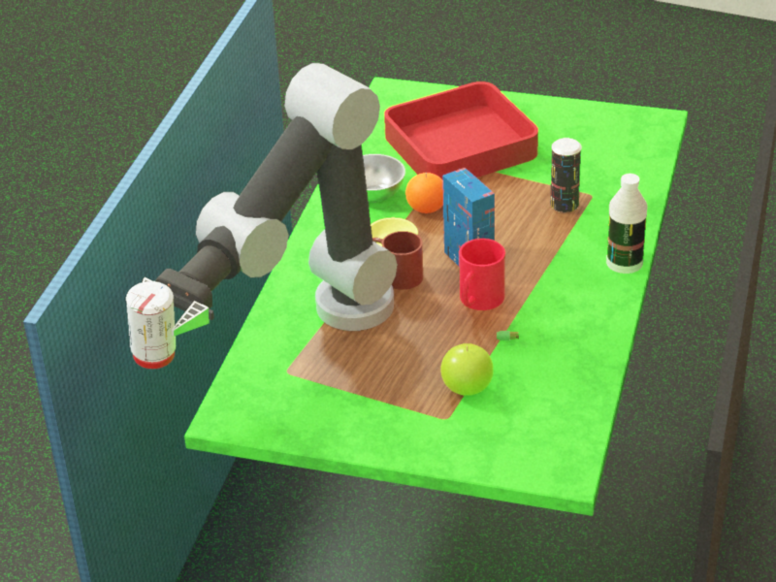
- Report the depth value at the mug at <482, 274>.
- Relative to the camera, the mug at <482, 274> sits at a depth of 2.78 m.
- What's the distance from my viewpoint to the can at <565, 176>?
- The estimated depth of the can at <565, 176> from the camera is 2.99 m.
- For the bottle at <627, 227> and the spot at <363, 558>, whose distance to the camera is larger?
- Measured from the camera, the farther of the bottle at <627, 227> and the spot at <363, 558> is the spot at <363, 558>.
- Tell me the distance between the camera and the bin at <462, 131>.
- The distance from the camera to the bin at <462, 131> is 3.27 m.
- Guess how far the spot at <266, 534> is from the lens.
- The estimated depth of the spot at <266, 534> from the camera is 3.41 m.
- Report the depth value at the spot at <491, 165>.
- The distance from the camera to the spot at <491, 165> comes out to 3.14 m.
